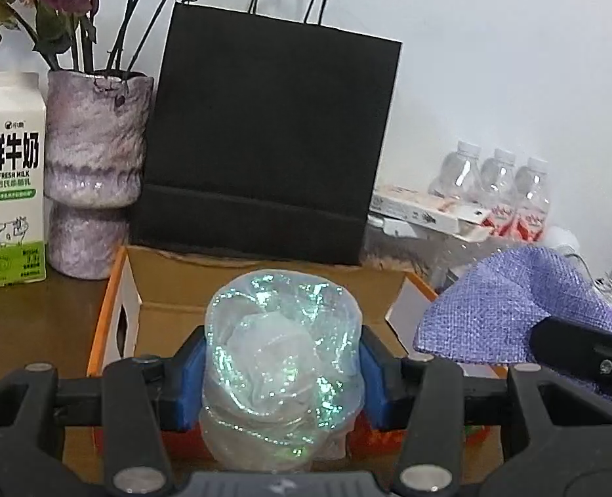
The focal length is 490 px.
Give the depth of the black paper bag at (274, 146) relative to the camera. 52 cm
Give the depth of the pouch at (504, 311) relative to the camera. 19 cm
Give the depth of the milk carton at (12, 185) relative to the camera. 45 cm
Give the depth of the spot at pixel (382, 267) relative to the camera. 60 cm
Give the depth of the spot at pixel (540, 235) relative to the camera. 68 cm
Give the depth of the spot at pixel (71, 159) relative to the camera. 48 cm
